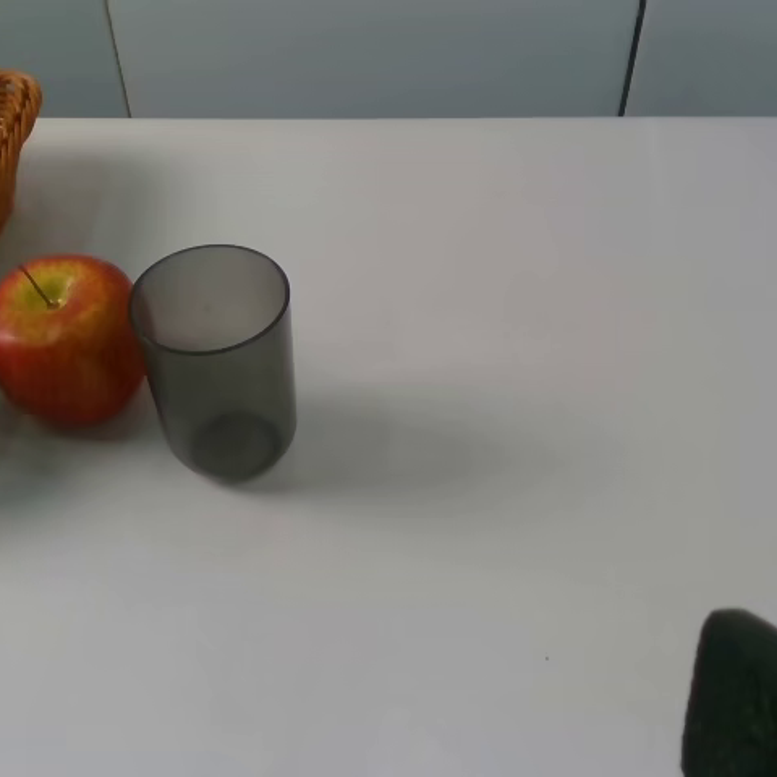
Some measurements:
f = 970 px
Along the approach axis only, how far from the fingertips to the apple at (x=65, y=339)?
31.9cm forward.
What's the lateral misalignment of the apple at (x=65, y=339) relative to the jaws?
It's 9.6cm left.
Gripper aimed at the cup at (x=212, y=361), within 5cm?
Nope
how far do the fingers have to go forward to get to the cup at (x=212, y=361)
It's 26.3cm.
